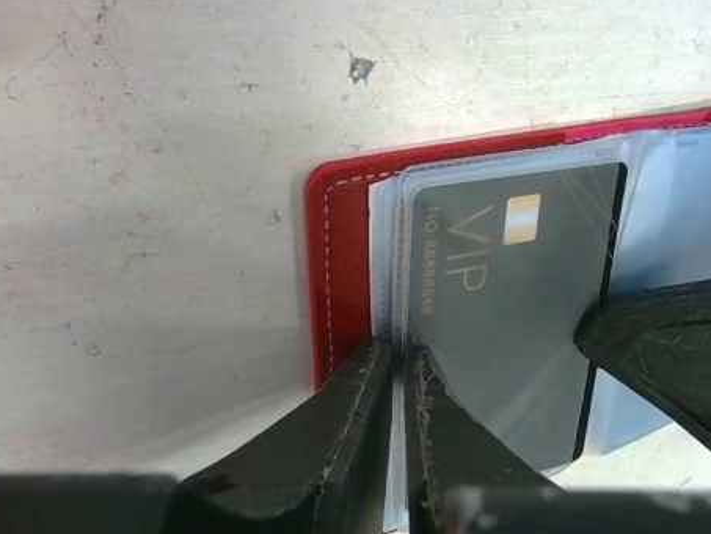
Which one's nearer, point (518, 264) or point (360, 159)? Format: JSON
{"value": "point (360, 159)"}
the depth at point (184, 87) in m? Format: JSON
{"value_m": 0.111}
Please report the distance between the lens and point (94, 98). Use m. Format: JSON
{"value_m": 0.106}
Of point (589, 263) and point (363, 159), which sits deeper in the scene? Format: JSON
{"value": "point (589, 263)"}
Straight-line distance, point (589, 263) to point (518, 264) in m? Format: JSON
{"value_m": 0.022}
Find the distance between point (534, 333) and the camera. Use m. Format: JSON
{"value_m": 0.164}
